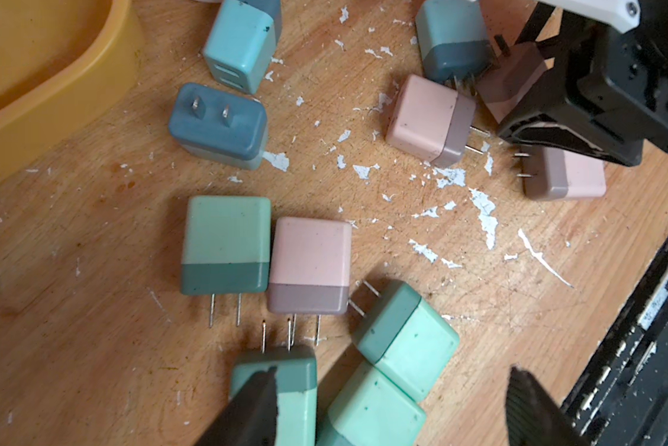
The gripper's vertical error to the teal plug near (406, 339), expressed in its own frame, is 0.08 meters down.
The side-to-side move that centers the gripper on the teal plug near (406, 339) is 0.01 meters to the right.
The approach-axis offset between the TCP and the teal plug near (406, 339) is 0.09 meters.
